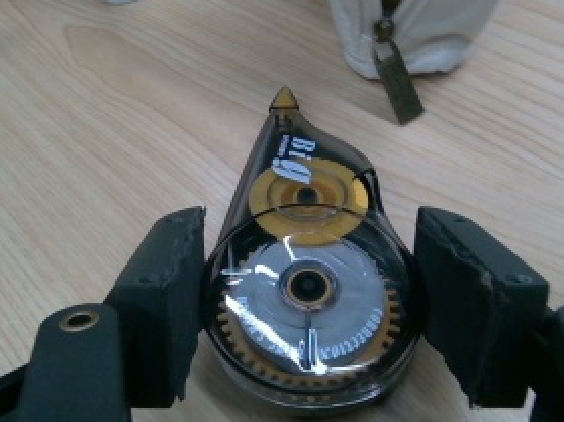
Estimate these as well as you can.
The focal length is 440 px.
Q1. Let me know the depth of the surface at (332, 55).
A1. around 0.169 metres

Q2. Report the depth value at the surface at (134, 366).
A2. around 0.070 metres

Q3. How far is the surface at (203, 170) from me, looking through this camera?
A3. around 0.146 metres

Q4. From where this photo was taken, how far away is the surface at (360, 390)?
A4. around 0.079 metres

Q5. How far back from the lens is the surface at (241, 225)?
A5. around 0.096 metres

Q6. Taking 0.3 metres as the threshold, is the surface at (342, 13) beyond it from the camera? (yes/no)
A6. no

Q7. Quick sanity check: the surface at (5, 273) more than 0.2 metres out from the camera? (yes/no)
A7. no

